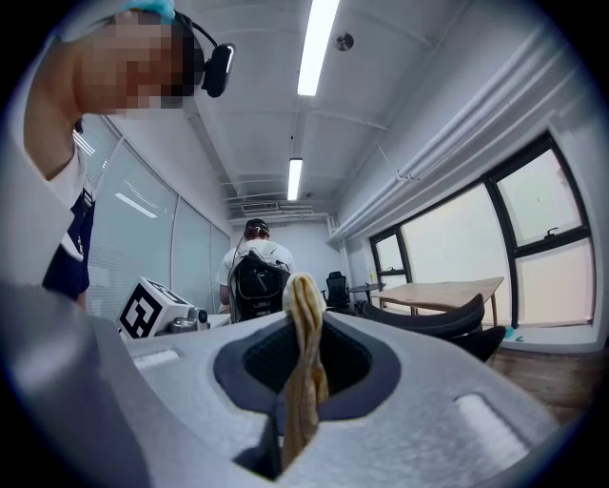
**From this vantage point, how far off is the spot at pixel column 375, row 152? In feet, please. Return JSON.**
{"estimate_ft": 7.7}

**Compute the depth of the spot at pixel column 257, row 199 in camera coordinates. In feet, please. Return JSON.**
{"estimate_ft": 13.6}

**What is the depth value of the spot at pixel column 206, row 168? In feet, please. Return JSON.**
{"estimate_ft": 8.4}

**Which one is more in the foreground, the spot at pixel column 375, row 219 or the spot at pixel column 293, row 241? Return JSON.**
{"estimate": "spot at pixel column 375, row 219"}

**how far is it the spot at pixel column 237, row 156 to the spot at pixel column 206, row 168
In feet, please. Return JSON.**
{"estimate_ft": 2.4}

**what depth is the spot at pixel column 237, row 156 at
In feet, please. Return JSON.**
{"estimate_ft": 8.6}

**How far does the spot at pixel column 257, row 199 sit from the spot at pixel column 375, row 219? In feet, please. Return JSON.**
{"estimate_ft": 10.8}

